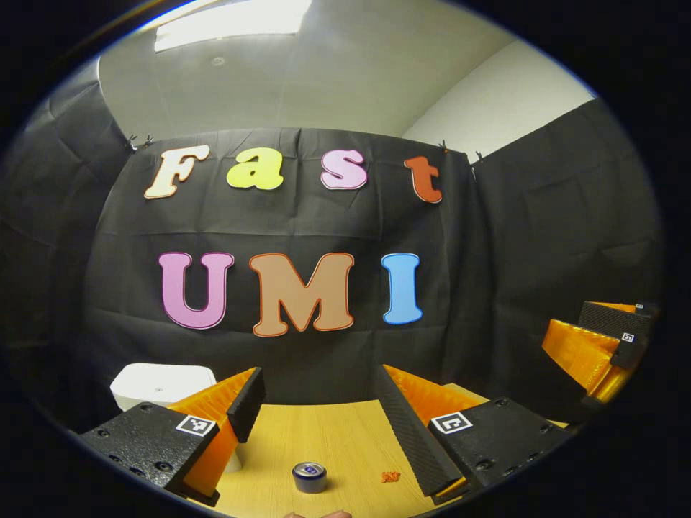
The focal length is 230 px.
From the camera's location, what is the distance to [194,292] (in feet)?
2.070

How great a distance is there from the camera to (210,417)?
0.073 metres

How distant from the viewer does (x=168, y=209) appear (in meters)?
0.656

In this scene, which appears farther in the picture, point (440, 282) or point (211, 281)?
point (440, 282)

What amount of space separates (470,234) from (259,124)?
93.31 inches

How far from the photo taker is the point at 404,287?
759 mm

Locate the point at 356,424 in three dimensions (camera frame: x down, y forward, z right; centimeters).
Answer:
(57.5, 52.3, 5.3)

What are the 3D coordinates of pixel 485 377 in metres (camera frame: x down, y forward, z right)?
(0.454, 0.576, 0.500)

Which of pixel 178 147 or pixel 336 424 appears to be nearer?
pixel 336 424

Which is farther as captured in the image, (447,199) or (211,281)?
(447,199)

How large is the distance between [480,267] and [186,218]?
1096 millimetres

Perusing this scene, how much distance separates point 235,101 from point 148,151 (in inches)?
54.23

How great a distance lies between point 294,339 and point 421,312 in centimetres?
44.5

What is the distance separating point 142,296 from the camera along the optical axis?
56.8 centimetres

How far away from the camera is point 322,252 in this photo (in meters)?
0.726

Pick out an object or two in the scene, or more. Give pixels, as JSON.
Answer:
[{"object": "pop can", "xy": [309, 478]}, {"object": "white garbage bin", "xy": [163, 384]}, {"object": "small orange scrap", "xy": [390, 476]}, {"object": "wooden counter", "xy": [328, 439]}]

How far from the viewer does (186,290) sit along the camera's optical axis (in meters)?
0.625

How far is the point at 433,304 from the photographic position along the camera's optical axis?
0.761 metres
